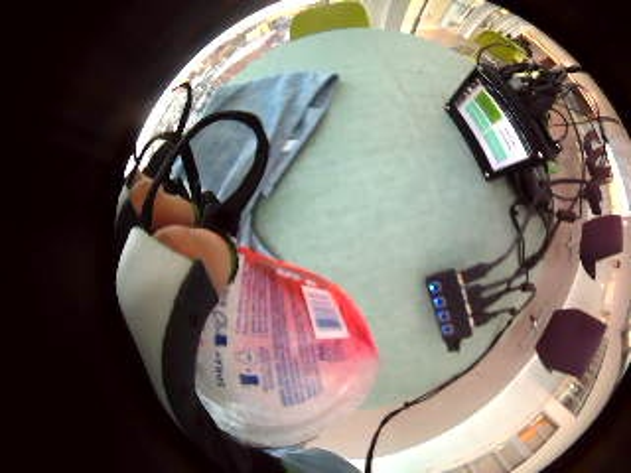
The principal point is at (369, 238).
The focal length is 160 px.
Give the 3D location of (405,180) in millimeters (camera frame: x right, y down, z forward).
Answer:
(42, -68, 180)

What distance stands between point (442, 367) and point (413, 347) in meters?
0.09

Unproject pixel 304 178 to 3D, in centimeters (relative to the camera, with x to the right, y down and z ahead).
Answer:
(-7.9, -7.3, 17.6)

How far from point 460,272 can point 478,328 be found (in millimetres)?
137

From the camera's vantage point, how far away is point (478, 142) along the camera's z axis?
6.29 inches

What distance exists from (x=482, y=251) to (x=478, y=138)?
0.15m

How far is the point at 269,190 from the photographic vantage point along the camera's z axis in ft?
0.55

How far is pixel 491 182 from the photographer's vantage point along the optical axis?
0.599 ft

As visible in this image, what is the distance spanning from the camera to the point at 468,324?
0.14 metres

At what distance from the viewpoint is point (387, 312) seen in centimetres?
18.6

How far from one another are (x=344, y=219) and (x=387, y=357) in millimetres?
200

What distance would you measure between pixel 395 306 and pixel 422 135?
0.22m

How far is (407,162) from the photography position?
17.9 cm

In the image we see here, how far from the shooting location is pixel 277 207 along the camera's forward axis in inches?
6.96

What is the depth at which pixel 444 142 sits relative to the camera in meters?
0.18

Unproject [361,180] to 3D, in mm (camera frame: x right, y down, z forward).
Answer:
(-9, -67, 179)

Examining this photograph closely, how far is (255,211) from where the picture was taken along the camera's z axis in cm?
17.6

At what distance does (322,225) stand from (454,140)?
0.21m
